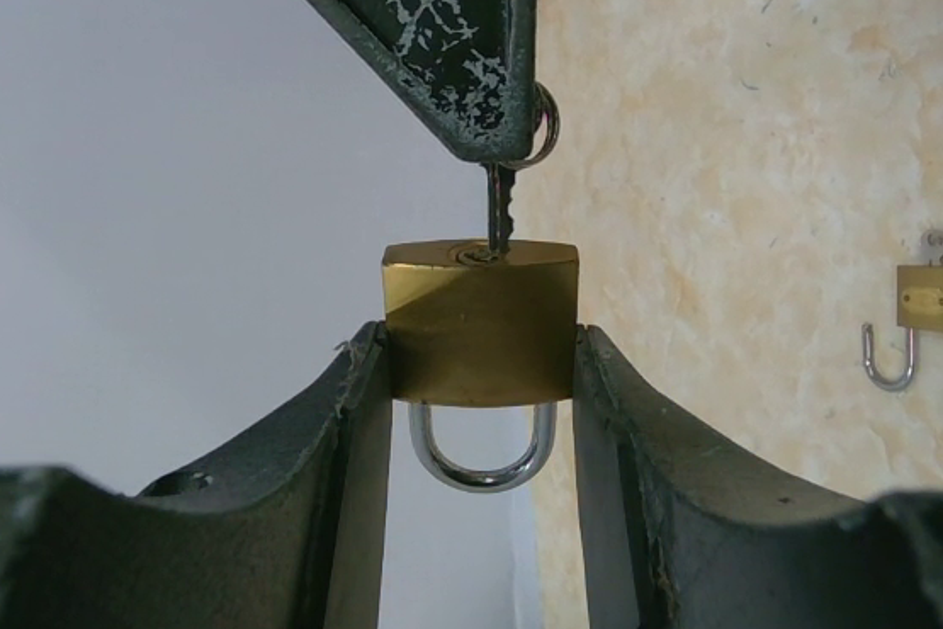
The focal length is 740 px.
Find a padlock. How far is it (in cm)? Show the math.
Location: (481, 313)
Opposite edges: (386, 323), (575, 323)
Size in the image = 575 − 386 = 189 px
Physical size ≈ 3.5 cm
Depth = focal length × physical size / size in the image = 740 × 3.5 / 189 = 13.7 cm
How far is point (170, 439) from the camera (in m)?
0.629
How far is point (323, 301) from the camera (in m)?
0.706
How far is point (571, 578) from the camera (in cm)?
65.4
